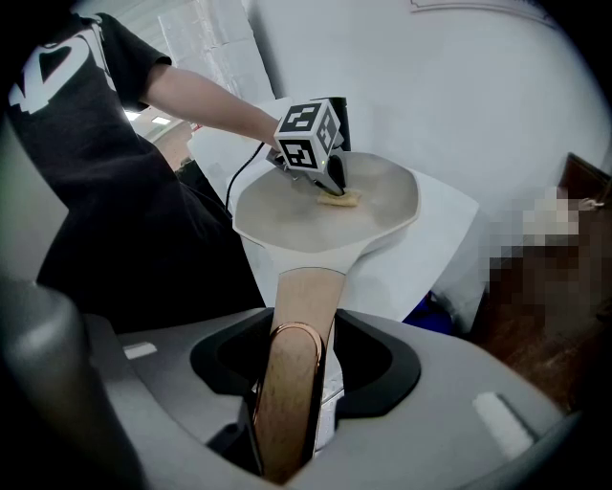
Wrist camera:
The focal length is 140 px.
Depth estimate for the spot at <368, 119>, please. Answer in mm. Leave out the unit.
322
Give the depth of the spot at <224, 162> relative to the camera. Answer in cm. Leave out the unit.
57.9
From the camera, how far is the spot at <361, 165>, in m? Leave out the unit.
0.265
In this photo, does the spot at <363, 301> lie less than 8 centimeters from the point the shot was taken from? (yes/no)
no
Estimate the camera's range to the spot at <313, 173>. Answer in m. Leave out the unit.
0.240
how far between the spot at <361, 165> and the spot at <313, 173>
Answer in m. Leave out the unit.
0.111
